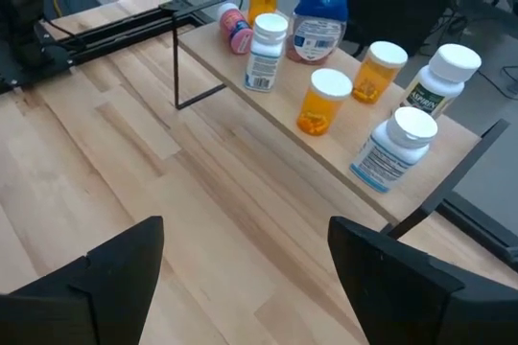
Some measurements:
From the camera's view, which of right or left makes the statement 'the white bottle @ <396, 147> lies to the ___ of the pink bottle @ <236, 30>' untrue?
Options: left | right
left
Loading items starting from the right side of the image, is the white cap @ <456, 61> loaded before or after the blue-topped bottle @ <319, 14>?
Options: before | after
before
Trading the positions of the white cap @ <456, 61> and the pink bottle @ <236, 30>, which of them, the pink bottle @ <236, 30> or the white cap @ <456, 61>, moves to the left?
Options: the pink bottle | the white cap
the white cap
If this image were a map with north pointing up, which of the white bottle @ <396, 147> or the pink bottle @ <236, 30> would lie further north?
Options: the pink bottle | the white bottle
the pink bottle
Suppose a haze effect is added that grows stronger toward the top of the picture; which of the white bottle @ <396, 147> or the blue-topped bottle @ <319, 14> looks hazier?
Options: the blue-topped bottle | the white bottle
the blue-topped bottle
